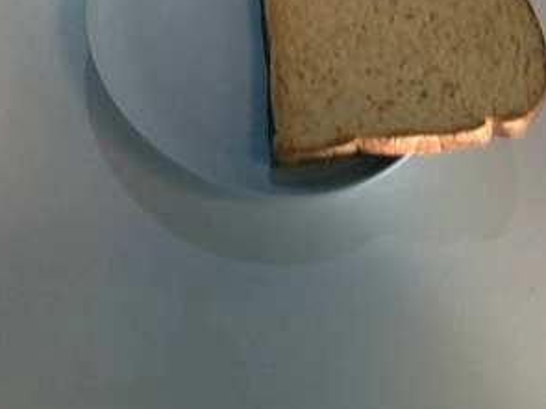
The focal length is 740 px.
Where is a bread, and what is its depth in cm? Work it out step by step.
Location: (402, 54)
Edge pixels: (268, 66), (545, 46)
Size in the image = √((545 - 268)² + (66 - 46)²) = 278 px
True size ≈ 14.2 cm
Distance = focal length × true size / size in the image = 740 × 14.2 / 278 = 37.8 cm
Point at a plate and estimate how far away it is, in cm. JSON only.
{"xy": [171, 19], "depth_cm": 40.0}
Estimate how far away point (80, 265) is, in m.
0.343
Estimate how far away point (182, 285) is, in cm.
34.7
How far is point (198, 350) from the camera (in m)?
0.337
